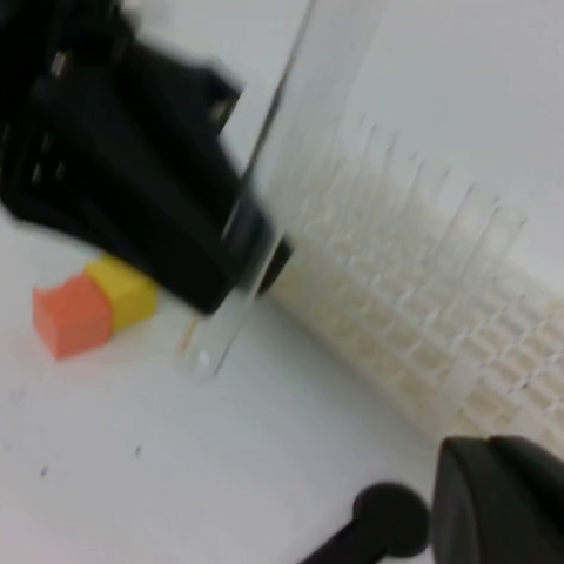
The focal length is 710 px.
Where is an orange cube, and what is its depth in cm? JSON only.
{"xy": [72, 311], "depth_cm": 40.7}
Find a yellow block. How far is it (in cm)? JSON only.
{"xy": [129, 290], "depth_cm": 42.8}
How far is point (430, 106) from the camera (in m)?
0.573
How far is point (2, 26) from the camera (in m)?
0.197
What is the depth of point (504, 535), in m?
0.083
